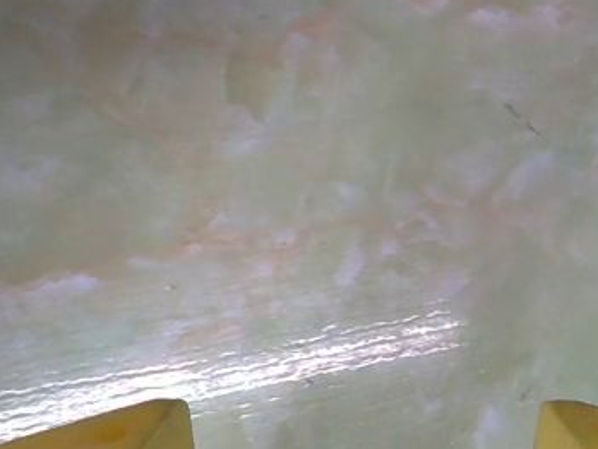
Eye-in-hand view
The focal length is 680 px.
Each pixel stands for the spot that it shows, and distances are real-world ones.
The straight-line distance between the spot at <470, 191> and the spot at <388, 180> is 3.1 cm.
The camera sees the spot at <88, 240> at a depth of 18.5 cm.
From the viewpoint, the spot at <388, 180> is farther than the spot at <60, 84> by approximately 3.6 cm.
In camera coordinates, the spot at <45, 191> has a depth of 17.9 cm.
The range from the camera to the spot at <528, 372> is 24.5 cm.
